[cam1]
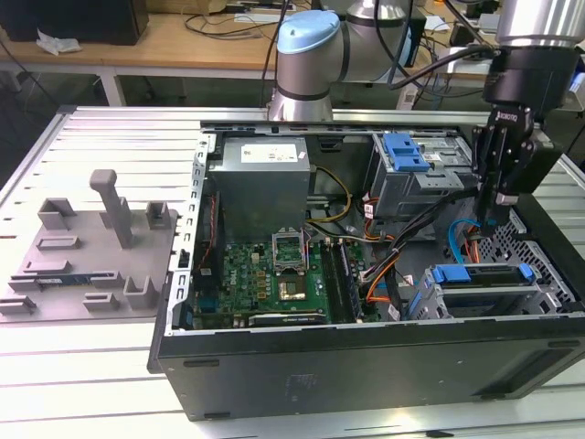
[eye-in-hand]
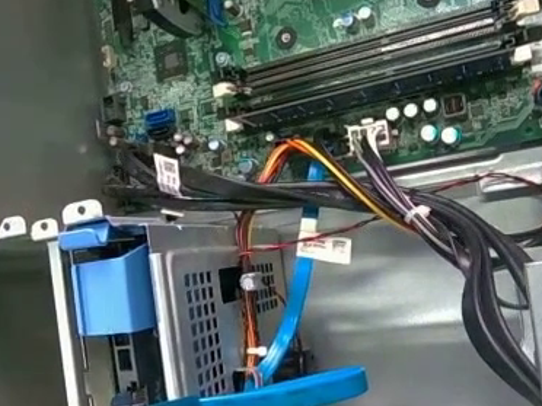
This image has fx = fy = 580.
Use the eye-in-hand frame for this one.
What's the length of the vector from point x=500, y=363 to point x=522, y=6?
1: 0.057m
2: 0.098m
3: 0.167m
3
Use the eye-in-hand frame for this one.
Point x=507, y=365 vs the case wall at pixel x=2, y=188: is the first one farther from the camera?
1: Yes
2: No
2
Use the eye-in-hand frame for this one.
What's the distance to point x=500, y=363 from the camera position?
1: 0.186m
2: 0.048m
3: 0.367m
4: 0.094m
1
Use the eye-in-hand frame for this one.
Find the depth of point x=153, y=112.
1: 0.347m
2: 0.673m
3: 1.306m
1
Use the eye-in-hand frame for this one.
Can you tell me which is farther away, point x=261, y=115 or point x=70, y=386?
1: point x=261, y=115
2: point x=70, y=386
1
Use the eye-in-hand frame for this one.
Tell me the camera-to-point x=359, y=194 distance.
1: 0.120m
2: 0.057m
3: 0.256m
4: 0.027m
3
